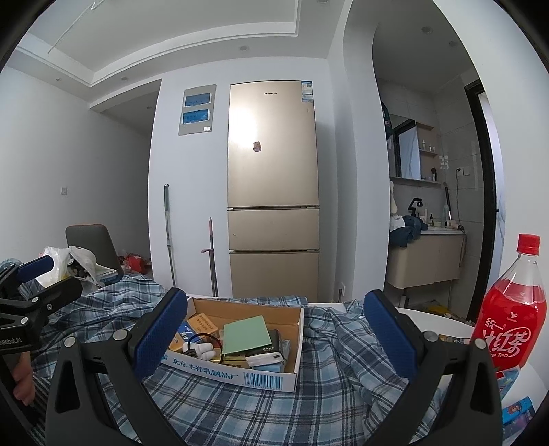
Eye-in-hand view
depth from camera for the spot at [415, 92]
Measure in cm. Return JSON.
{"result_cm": 148.6}
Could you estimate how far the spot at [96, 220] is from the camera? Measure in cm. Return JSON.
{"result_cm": 209.7}
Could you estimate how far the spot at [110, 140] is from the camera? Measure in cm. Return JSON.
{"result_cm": 221.1}
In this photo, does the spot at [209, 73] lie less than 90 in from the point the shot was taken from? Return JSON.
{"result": true}
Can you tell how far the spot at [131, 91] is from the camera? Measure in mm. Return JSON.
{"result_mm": 1674}
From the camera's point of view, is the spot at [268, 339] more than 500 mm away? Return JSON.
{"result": false}
